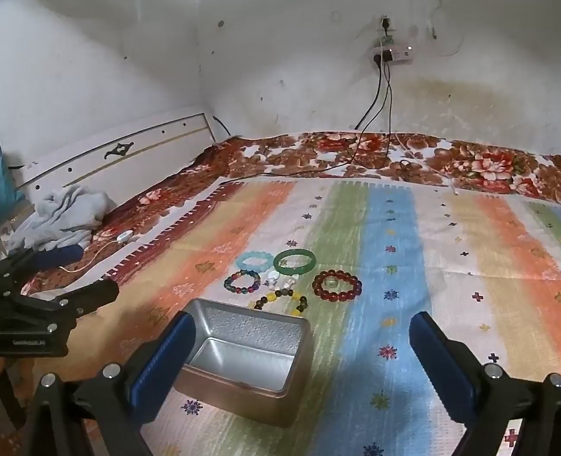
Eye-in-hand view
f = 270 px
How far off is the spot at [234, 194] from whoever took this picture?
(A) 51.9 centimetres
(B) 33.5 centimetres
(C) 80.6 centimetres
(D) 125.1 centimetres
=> C
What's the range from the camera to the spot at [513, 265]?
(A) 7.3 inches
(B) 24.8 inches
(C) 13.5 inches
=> C
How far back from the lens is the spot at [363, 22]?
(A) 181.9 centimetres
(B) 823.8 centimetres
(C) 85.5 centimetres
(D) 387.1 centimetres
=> C
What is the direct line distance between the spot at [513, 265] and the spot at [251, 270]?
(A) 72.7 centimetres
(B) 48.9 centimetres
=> B
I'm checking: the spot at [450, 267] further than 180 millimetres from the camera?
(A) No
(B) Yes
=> B
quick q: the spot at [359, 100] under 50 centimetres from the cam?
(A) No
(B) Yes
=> A
